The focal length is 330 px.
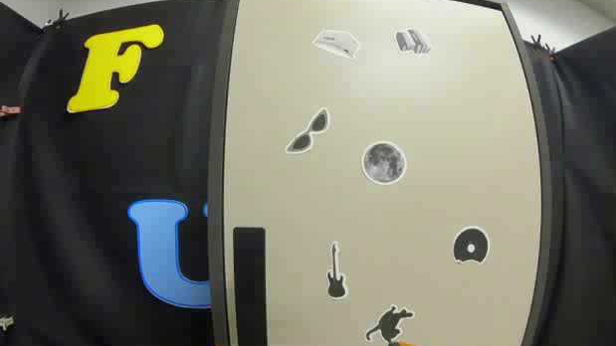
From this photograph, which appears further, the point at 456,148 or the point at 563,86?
the point at 563,86

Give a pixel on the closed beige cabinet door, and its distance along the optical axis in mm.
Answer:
[383,231], 295 mm

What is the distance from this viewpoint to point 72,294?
62.9 centimetres

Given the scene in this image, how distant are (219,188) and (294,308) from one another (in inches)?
5.94

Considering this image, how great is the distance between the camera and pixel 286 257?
294mm

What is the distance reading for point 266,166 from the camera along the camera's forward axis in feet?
1.000

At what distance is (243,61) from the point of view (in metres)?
0.317

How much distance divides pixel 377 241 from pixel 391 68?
0.653 feet

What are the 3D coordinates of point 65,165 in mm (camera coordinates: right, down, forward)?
(-649, -49, 703)

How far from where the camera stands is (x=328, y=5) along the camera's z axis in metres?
0.321

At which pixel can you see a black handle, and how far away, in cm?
[249,289], 28.9 cm

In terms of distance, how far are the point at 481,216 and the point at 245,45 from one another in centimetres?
31.3

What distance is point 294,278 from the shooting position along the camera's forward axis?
0.291 metres

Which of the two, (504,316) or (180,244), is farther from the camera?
(180,244)

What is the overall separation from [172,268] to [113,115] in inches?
19.22

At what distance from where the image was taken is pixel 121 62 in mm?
793

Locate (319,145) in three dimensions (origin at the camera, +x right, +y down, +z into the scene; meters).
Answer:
(0.011, -0.030, 0.307)

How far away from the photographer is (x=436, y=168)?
29.9 cm
